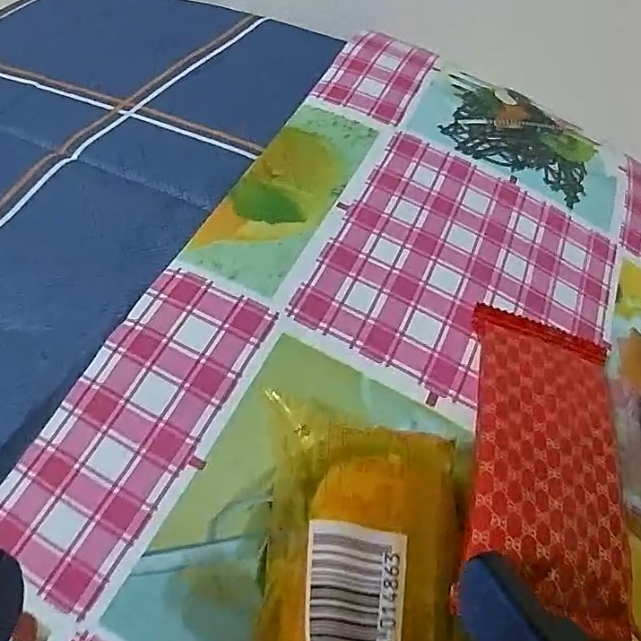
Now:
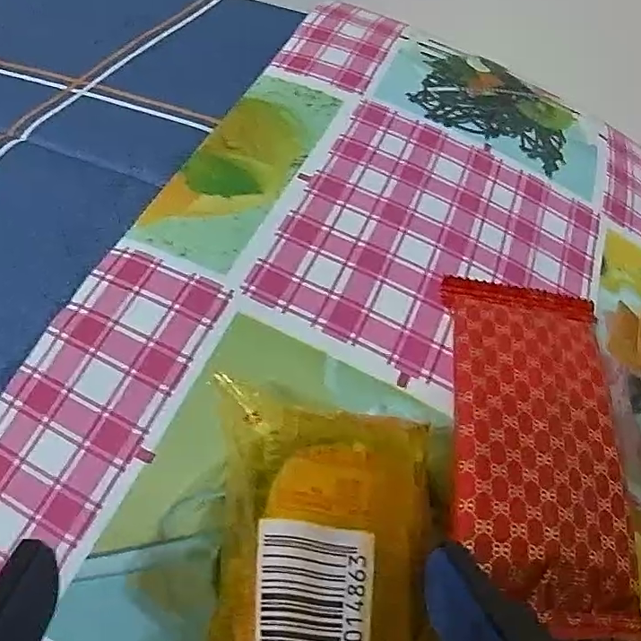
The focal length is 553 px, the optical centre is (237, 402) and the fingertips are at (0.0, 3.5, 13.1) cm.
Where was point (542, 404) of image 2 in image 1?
[556, 427]
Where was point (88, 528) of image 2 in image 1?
[144, 528]
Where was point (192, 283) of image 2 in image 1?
[240, 305]
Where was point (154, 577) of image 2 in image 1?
[203, 573]
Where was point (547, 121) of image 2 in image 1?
[569, 153]
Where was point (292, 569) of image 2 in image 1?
[337, 563]
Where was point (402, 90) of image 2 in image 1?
[434, 122]
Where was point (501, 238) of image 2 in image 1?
[524, 267]
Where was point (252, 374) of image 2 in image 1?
[296, 390]
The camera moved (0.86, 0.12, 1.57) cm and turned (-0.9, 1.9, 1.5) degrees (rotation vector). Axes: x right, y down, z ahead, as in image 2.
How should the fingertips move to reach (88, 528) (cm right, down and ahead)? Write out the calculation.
Match in image 1: (144, 528)
Lens distortion: too large to triangulate
Depth ~ 14.4 cm
Right of the camera ~ -4.1 cm
Down from the camera ~ 3.4 cm
From the fingertips = (right, down, depth) - fingertips = (-4.1, 3.4, 14.4) - (0.0, 3.5, 13.1) = (-4.1, -0.1, 1.3) cm
If I closed now, would that point be between the fingertips? maybe
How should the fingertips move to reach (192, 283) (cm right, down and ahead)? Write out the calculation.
Match in image 1: (240, 305)
Lens distortion: small
With the camera's turn undone = (240, 305) rotated by (0.9, -1.9, -1.5) degrees = (219, 296)
Shift in x = 219 - 192 = 27 px
Pixels from centre = 219 - 237 = -18 px
Depth = (focal length * move right - pixels from centre * move ahead) / shift = (553 * 0.86 - (-18) * 1.57) / 27 = (475.58 - (-28.26)) / 27 = 503.84 / 27 = 18.7 cm
Right of the camera = (x - centre x) * depth / focal length = (192 - 237) * 18.7 / 553 = -1.5 cm
Down from the camera = (y - centre y) * depth / focal length = (283 - 402) * 18.7 / 553 = -4.0 cm
From the fingertips = (right, down, depth) - fingertips = (-1.5, -4.0, 18.7) - (0.0, 3.5, 13.1) = (-1.5, -7.5, 5.6) cm
If I closed now, would that point be between the fingertips? no
